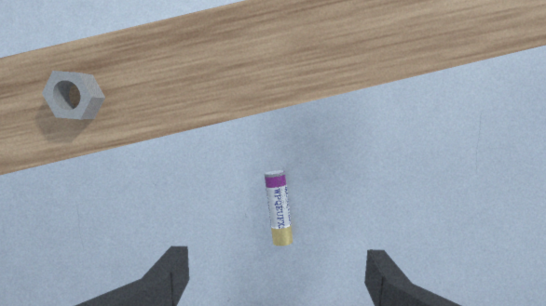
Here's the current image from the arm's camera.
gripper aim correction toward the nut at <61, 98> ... Left: 7.5 inches, then up: 2.1 inches.
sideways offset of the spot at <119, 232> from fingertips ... Left: 6.1 inches.
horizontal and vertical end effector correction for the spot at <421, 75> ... Right: 4.6 inches, then up: 2.9 inches.
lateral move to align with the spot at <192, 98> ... Left: 3.0 inches.
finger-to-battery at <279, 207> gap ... 7.0 inches.
